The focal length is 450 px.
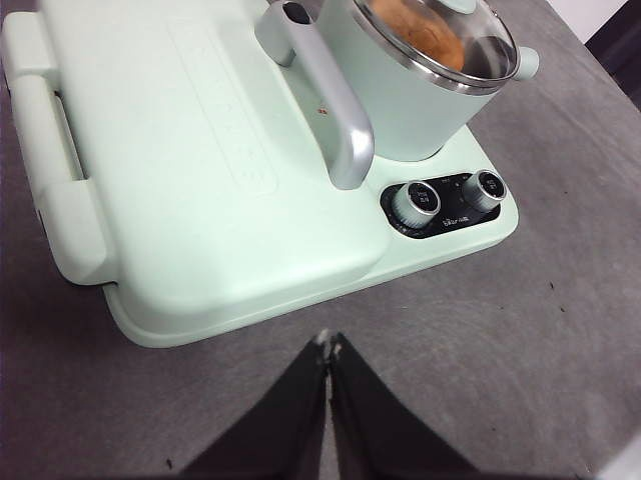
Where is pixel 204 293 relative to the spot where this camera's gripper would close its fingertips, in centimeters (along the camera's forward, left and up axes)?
(10.1, 6.2, 0.3)

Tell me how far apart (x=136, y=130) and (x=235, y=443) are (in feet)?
0.73

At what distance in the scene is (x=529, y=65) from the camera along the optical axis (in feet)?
1.48

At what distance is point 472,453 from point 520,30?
0.71 m

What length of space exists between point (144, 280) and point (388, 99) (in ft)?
0.70

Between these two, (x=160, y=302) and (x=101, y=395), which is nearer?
(x=160, y=302)

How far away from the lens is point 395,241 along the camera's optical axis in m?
0.33

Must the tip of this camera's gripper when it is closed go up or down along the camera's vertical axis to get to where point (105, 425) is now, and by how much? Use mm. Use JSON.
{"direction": "down", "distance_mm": 74}

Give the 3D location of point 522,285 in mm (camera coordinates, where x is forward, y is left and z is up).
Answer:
(458, -195, -45)

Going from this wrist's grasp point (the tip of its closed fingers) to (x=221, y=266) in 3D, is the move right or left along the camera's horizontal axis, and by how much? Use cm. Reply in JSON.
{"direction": "left", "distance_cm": 5.6}

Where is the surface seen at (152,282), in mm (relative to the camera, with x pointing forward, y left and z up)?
(218, 84, -20)

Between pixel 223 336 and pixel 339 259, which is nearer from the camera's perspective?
pixel 339 259

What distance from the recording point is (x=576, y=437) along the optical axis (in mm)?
390

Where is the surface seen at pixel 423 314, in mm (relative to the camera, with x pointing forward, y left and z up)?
(387, -81, -63)

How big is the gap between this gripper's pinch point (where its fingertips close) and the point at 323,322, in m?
0.22

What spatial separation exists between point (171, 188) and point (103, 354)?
0.364ft

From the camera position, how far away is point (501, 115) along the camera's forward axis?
2.008ft

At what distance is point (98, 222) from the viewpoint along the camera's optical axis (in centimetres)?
22.8

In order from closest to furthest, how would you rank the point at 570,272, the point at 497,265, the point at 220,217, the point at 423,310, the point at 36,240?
the point at 220,217, the point at 36,240, the point at 423,310, the point at 497,265, the point at 570,272

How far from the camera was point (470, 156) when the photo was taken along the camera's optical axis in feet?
1.41

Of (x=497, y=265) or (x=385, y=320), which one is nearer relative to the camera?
(x=385, y=320)

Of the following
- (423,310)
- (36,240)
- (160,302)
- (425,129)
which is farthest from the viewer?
(423,310)

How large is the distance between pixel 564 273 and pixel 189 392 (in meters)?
0.41

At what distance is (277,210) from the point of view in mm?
265

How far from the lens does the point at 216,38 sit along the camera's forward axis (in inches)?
12.62

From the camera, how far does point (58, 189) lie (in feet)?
0.75

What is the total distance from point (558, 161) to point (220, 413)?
0.54 metres
